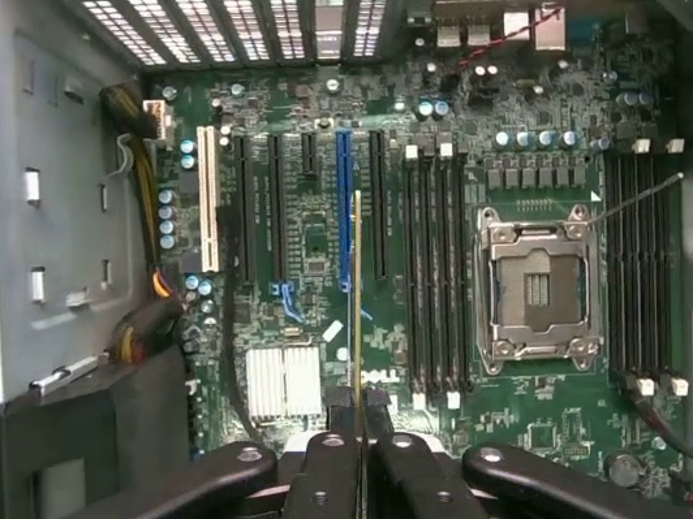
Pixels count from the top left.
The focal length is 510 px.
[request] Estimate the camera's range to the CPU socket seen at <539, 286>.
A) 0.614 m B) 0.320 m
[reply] B)
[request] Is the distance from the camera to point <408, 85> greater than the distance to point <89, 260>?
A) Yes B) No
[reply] A)
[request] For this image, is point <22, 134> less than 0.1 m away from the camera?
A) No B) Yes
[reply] A)
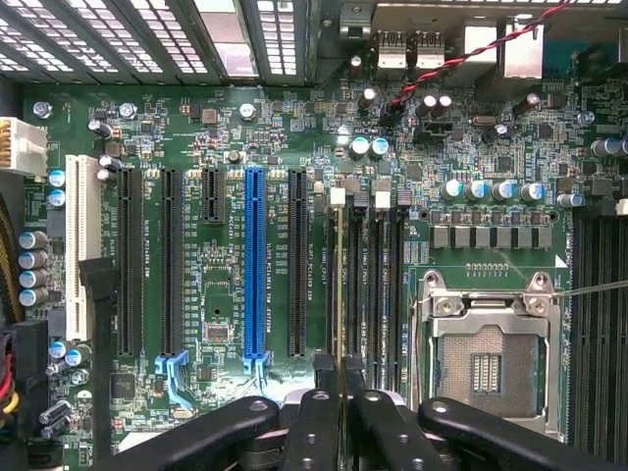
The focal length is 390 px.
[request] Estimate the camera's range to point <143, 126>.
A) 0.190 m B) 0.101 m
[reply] A)
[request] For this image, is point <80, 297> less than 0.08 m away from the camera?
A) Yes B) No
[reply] B)
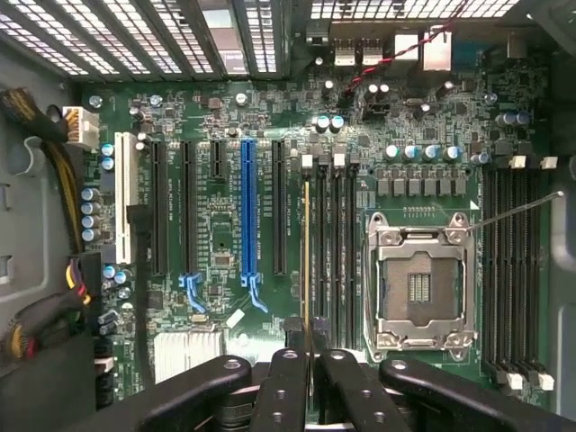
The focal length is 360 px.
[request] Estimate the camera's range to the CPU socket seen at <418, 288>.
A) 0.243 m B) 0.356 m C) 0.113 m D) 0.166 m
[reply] A)
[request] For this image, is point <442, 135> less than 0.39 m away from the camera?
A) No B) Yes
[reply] B)
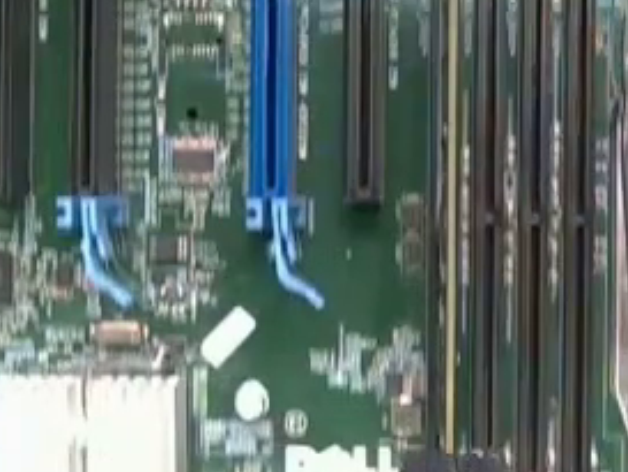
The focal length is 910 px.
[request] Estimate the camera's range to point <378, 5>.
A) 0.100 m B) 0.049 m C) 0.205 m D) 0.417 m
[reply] C)
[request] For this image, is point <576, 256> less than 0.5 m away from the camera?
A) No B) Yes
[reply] B)
